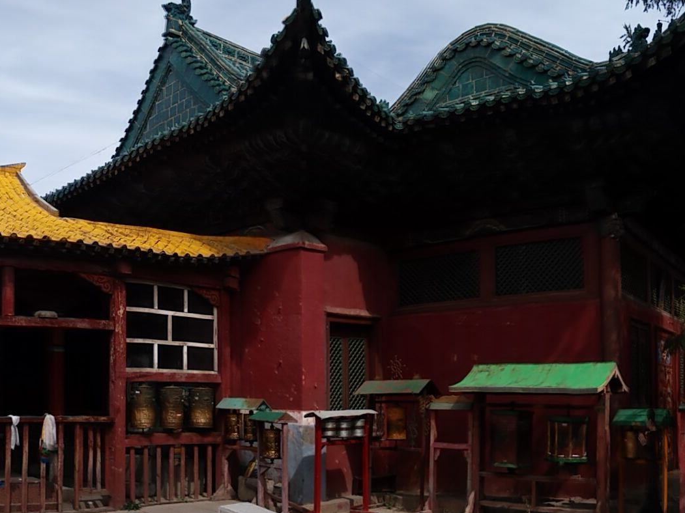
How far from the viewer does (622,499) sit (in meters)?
9.72

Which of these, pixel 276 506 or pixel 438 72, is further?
pixel 438 72

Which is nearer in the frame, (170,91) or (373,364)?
(373,364)

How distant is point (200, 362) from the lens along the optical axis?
1138 cm

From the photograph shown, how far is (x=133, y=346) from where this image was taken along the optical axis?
1069 cm

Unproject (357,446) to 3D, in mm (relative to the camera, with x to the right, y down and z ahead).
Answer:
(184, 2464, 11865)

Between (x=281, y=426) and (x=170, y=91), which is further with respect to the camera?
(x=170, y=91)

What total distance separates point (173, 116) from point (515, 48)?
582 cm

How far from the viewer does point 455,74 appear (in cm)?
1293

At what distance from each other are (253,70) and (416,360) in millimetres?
4790

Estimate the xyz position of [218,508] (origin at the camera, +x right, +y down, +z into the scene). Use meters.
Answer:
(-1.36, 2.77, 9.87)

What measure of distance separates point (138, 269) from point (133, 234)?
498mm

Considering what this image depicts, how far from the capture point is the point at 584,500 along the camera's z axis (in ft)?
34.2

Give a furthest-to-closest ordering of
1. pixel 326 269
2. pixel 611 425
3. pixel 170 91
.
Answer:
pixel 170 91
pixel 326 269
pixel 611 425

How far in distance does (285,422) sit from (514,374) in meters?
2.50

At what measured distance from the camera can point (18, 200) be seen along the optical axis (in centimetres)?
1349

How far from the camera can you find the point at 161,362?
1095cm

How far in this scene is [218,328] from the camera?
11.5 meters

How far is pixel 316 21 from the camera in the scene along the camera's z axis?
357 inches

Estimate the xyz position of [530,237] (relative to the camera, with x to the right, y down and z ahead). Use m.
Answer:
(2.32, -0.24, 11.69)

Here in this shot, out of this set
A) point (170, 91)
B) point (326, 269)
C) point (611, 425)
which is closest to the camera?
point (611, 425)

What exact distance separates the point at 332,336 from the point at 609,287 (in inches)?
138

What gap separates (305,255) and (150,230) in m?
1.98
